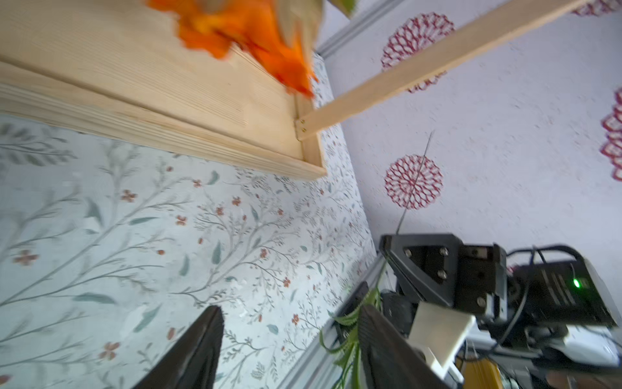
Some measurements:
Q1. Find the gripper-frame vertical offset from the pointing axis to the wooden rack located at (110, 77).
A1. up: 87 millimetres

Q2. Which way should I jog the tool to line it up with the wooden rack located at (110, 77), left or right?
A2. left

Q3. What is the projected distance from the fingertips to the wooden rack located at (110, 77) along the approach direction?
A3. approx. 215 millimetres

